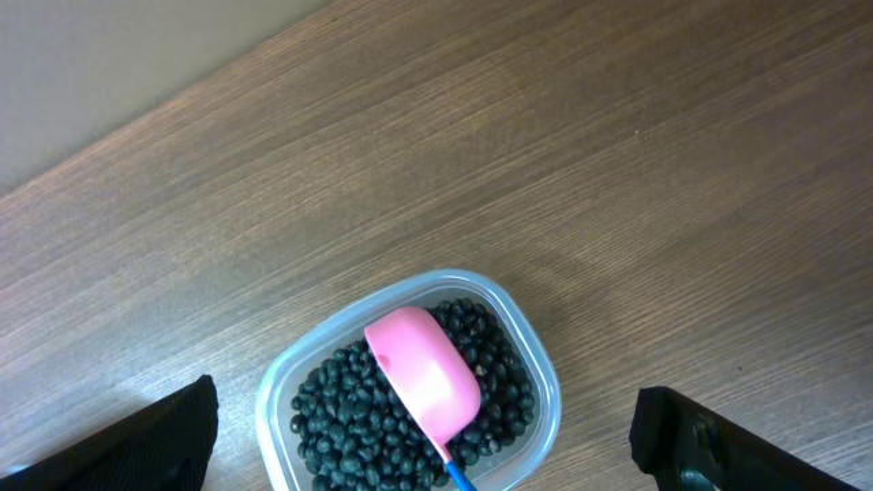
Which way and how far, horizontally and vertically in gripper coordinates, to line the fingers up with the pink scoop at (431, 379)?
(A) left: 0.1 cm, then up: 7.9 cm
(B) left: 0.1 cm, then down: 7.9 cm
(B)
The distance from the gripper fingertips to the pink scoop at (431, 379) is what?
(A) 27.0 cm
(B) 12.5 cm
(B)
